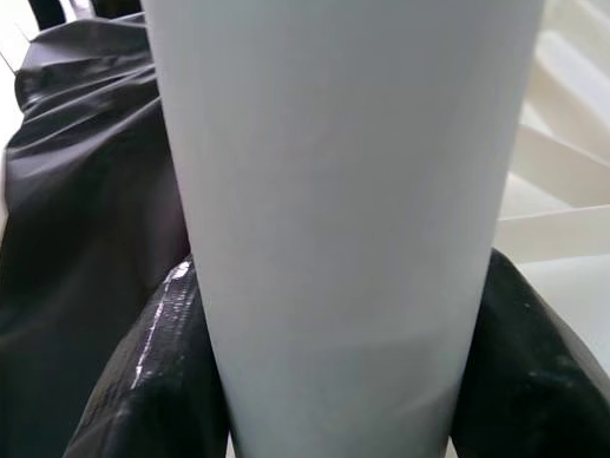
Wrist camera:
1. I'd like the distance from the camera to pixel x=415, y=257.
2.1 in
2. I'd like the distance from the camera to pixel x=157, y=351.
2.4 in
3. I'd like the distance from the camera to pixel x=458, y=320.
2.3 in
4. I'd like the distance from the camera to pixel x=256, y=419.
2.5 in
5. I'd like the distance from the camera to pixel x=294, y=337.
2.2 in
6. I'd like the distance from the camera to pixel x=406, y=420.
2.5 in
